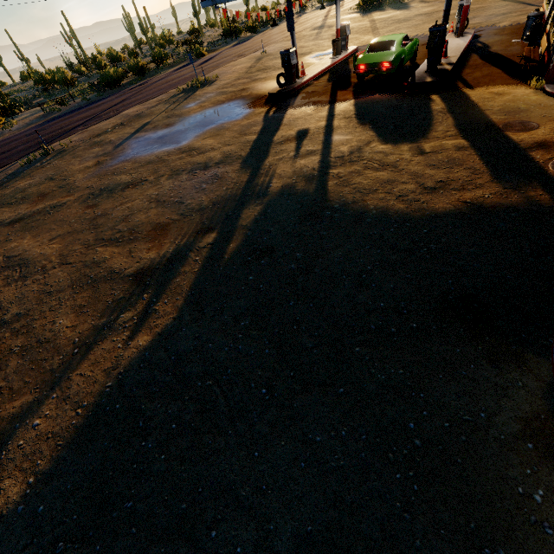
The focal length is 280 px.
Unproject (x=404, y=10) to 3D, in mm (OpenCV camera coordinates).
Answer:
(13346, -27822, 28953)

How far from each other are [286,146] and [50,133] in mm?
17700

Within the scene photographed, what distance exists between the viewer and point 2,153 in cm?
1656

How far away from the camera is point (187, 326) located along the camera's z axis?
5023mm

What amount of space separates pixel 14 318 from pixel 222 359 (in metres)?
5.20

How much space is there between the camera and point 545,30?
11.8 metres

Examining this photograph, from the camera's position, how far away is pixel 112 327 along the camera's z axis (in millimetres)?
5387

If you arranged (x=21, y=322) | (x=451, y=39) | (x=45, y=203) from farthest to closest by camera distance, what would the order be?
(x=451, y=39)
(x=45, y=203)
(x=21, y=322)

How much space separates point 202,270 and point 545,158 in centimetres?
821

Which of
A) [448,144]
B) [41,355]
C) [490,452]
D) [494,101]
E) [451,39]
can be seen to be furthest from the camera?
[451,39]

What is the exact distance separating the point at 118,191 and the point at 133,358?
7.48 metres

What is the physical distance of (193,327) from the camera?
4980mm

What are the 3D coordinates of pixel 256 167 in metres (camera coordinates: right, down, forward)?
(-0.67, -3.59, 9.09)

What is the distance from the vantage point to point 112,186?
1026 centimetres

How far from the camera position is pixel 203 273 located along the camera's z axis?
6.02 m

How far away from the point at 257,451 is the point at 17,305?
21.5ft

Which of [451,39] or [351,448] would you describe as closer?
[351,448]

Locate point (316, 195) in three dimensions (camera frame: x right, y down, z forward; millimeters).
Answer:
(1028, -2135, 7230)

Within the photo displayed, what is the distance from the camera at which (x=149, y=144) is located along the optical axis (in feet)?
42.5

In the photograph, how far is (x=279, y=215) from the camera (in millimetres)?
6895

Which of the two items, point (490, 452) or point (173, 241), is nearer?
point (490, 452)

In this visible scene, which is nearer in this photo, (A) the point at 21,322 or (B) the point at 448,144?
(A) the point at 21,322

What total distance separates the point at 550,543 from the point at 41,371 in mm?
7165
